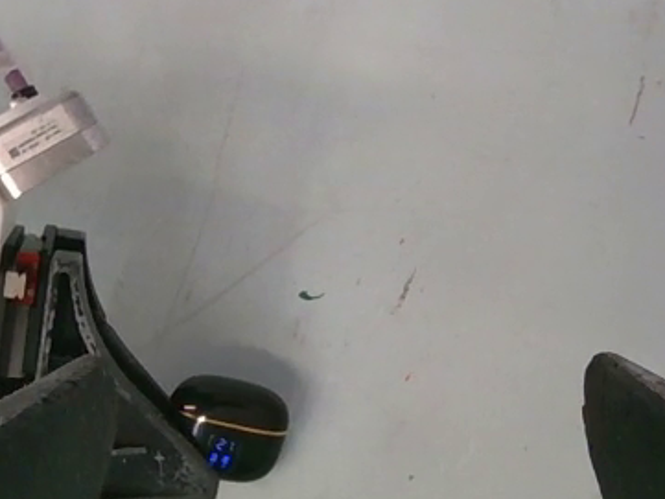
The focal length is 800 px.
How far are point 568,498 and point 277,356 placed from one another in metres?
0.145

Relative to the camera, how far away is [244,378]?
0.378m

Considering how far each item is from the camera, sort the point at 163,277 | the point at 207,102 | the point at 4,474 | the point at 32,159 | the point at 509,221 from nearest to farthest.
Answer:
the point at 4,474
the point at 32,159
the point at 509,221
the point at 163,277
the point at 207,102

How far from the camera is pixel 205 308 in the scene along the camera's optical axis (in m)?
0.396

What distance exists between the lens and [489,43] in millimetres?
403

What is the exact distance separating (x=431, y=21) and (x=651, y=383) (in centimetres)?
32.9

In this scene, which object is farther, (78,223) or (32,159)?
(78,223)

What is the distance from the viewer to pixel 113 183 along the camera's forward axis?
1.434 ft

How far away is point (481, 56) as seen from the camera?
0.402 metres

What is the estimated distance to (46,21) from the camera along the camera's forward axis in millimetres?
490

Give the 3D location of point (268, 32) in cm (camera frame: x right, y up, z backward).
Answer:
(-3.5, 12.0, -44.3)

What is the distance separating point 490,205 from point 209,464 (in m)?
0.174

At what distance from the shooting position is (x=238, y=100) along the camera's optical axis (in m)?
0.433

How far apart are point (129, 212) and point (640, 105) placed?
263 mm

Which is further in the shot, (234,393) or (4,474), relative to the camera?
(234,393)

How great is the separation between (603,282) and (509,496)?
0.102 metres

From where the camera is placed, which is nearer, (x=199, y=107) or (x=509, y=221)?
(x=509, y=221)

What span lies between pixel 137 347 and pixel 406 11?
0.223 m

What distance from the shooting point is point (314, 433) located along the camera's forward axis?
1.182 feet

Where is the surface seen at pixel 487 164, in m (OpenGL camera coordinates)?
(0.074, 0.040, -0.381)

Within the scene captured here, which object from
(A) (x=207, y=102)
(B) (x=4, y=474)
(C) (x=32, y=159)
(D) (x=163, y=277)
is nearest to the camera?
(B) (x=4, y=474)

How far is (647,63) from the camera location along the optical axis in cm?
37.6

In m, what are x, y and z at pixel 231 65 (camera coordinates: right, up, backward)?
(-0.056, 0.101, -0.442)
